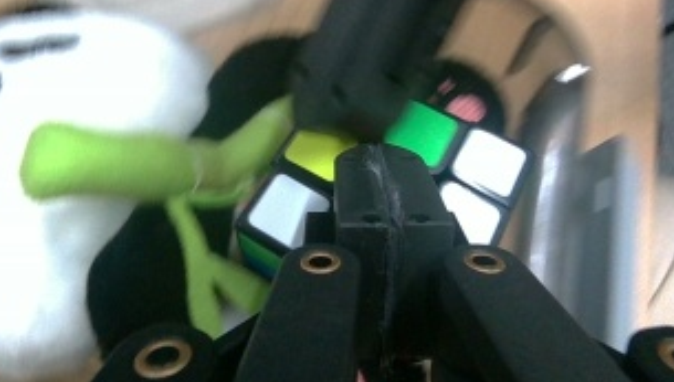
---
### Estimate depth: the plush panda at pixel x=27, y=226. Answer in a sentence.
The depth of the plush panda at pixel x=27, y=226 is 130 mm.

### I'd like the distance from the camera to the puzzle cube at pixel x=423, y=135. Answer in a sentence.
The camera sees the puzzle cube at pixel x=423, y=135 at a depth of 108 mm.

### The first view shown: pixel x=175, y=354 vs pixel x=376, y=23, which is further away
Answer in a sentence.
Between pixel x=175, y=354 and pixel x=376, y=23, the greater distance from the camera belongs to pixel x=376, y=23.

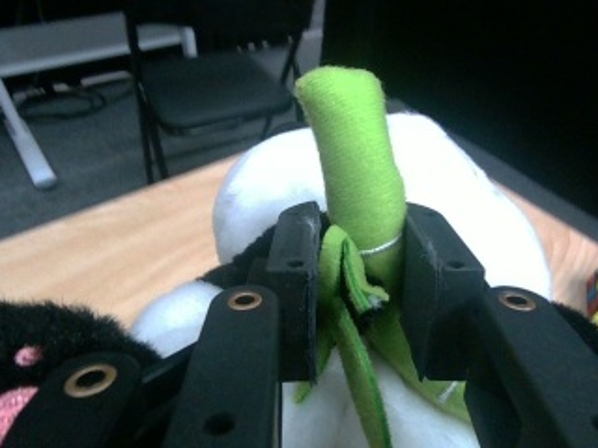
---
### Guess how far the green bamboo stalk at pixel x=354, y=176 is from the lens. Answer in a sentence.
The camera is separated from the green bamboo stalk at pixel x=354, y=176 by 87 mm.

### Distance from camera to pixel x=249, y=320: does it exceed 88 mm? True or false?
False.

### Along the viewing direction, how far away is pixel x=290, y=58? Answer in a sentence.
The z-distance from the camera to pixel x=290, y=58 is 1137 mm.

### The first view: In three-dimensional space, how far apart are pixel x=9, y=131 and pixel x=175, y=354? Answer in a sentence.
The estimated distance from pixel x=175, y=354 to pixel x=9, y=131 is 113 mm.

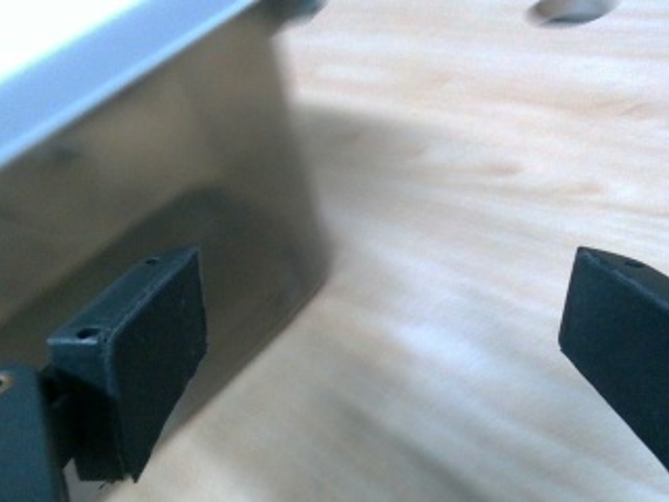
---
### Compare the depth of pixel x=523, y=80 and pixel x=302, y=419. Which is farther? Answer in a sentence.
Seen from the camera, of pixel x=523, y=80 and pixel x=302, y=419 the further one is pixel x=523, y=80.

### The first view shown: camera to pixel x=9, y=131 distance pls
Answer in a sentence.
Pixel x=9, y=131 sits 132 mm from the camera.

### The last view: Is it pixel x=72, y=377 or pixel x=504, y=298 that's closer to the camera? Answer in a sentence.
Checking pixel x=72, y=377 against pixel x=504, y=298, the one with less depth is pixel x=72, y=377.

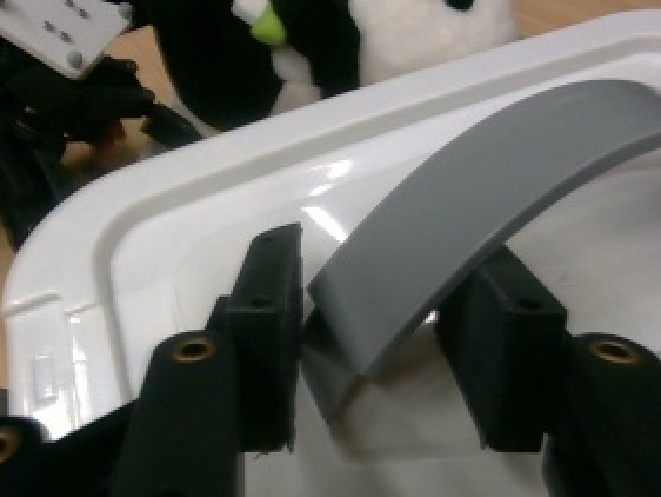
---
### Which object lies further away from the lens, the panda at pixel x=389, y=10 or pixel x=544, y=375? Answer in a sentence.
As for the panda at pixel x=389, y=10 and pixel x=544, y=375, the farther away is the panda at pixel x=389, y=10.

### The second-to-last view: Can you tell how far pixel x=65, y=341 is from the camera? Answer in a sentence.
Pixel x=65, y=341 lies at roughly 63 mm from the camera.

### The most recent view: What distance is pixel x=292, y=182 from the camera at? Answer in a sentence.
Along the camera's viewing axis, pixel x=292, y=182 is 164 mm out.

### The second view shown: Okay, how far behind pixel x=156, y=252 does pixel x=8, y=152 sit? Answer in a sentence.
Along the optical axis, pixel x=8, y=152 lies beyond pixel x=156, y=252 by 1159 mm.

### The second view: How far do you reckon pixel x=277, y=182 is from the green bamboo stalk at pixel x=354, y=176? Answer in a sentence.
From pixel x=277, y=182 to the green bamboo stalk at pixel x=354, y=176 it is 63 mm.

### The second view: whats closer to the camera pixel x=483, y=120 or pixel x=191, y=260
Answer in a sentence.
Of pixel x=483, y=120 and pixel x=191, y=260, the camera is closer to pixel x=191, y=260.

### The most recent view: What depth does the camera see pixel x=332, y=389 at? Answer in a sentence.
Pixel x=332, y=389 is at a depth of 96 mm.

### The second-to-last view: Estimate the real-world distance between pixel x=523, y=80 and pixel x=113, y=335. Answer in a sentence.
From pixel x=523, y=80 to pixel x=113, y=335 it is 265 mm.

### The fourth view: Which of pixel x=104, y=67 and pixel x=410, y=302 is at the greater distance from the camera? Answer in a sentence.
Of pixel x=104, y=67 and pixel x=410, y=302, the more remote from the camera is pixel x=104, y=67.

